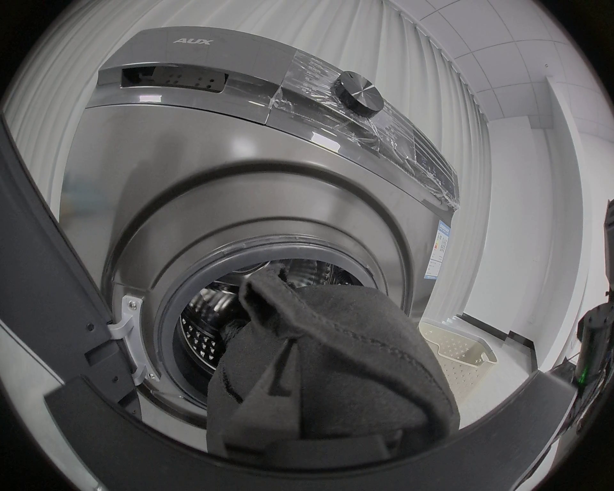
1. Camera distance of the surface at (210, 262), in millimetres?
Around 139 mm.
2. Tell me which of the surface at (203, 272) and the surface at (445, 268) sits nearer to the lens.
the surface at (203, 272)
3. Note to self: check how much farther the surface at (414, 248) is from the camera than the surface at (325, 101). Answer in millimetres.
Roughly 102 mm farther from the camera.
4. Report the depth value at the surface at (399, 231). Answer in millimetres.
The surface at (399, 231) sits about 211 mm away.
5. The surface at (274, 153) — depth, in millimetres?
That's 134 mm.
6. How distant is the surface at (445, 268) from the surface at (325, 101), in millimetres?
Around 1464 mm, point to point.
